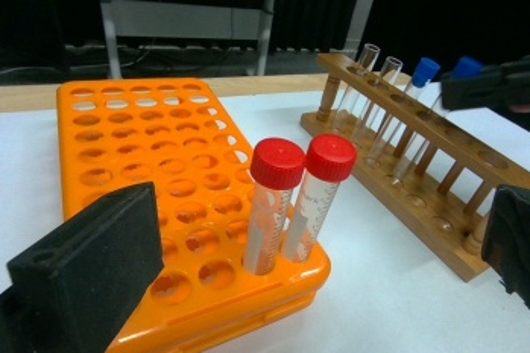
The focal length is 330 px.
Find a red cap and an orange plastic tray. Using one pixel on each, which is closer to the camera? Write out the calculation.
Red cap: pixel (277, 155), depth ≈ 12.6 cm
Orange plastic tray: pixel (148, 130), depth ≈ 24.8 cm
Depths: 12.6 < 24.8
Closer: red cap
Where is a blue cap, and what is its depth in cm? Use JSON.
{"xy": [427, 67], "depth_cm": 26.1}
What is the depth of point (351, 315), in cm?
21.5
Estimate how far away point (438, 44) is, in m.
1.190
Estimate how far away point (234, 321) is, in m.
0.159
